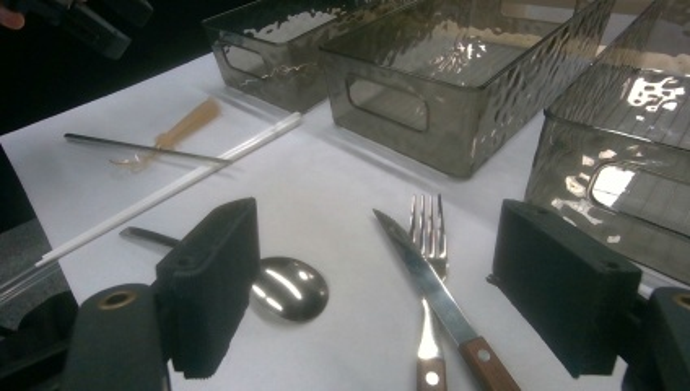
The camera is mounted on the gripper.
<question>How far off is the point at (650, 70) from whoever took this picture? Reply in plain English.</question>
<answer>The point at (650, 70) sits 13.8 inches from the camera.</answer>
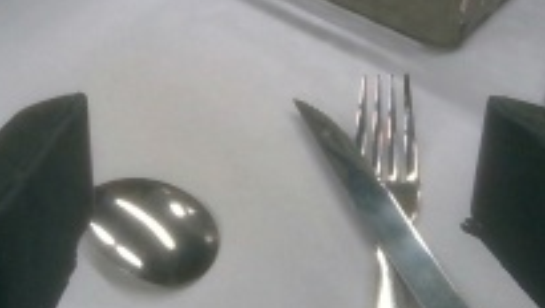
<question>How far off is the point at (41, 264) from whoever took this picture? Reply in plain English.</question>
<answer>The point at (41, 264) sits 3.0 inches from the camera.</answer>
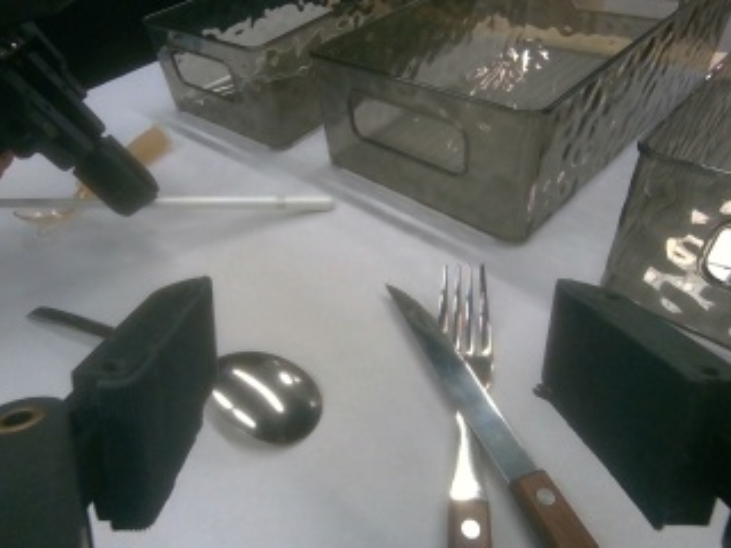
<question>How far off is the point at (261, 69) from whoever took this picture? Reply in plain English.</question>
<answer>The point at (261, 69) sits 12.7 inches from the camera.</answer>
